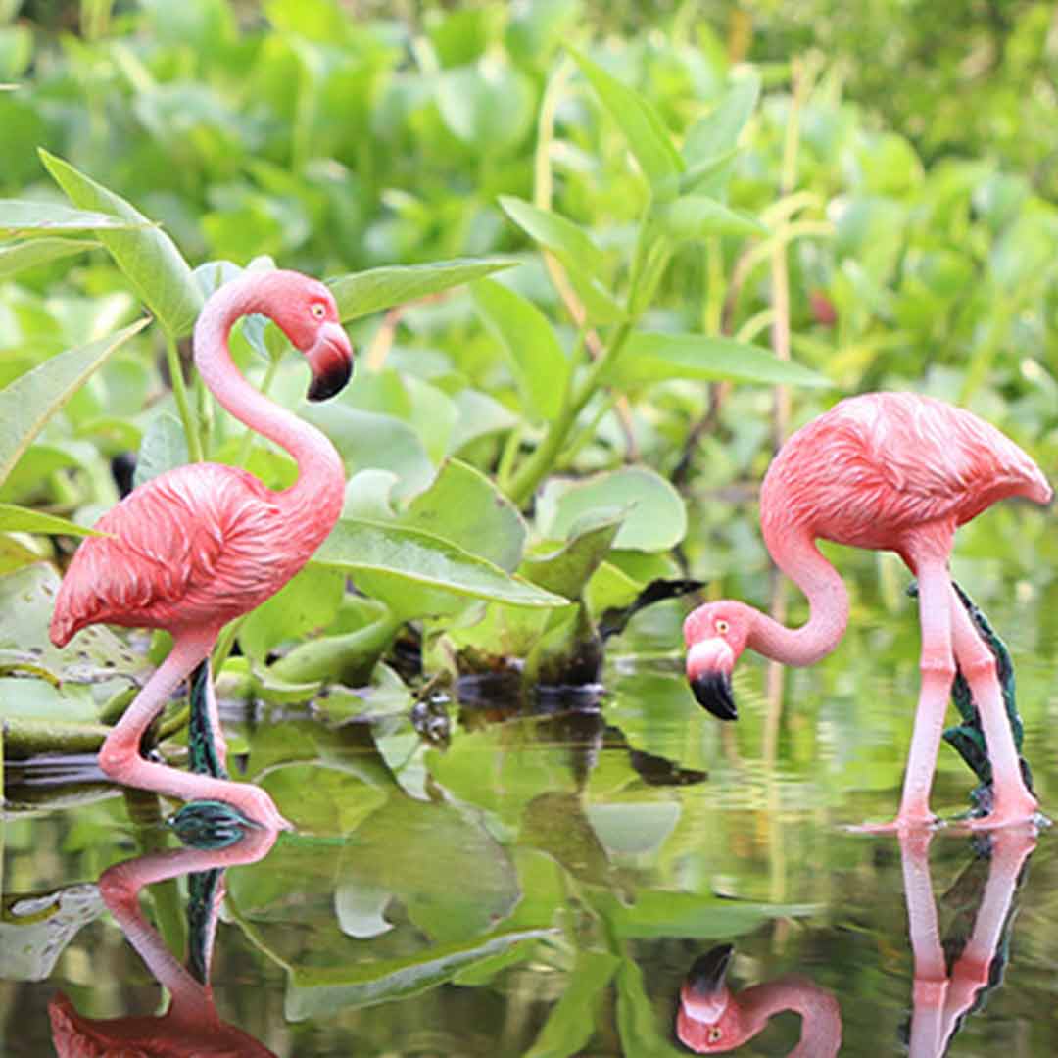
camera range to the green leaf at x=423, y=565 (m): 1.37
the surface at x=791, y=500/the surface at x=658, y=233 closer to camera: surface at x=791, y=500
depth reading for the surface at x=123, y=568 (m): 1.26
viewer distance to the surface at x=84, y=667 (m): 1.48
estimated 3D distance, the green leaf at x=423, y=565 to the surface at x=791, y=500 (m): 0.17
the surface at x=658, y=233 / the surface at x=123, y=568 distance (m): 0.55
